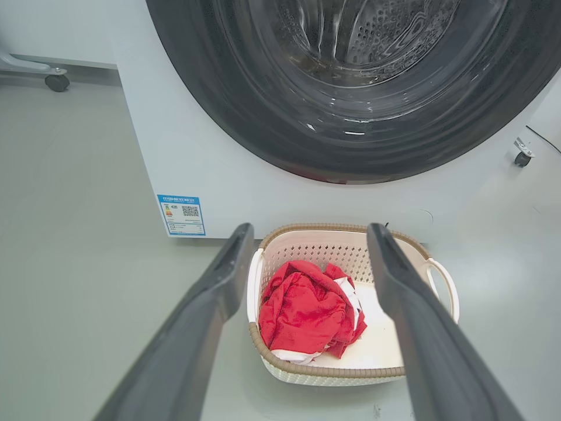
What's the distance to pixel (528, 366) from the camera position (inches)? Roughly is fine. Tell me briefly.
Depth: 18 in.

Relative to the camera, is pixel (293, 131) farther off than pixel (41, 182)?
no

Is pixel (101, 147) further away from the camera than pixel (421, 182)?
yes

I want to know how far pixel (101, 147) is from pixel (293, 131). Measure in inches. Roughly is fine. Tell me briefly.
It comes to 26 in.

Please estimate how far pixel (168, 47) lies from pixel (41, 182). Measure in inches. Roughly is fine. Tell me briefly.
I get 23 in.

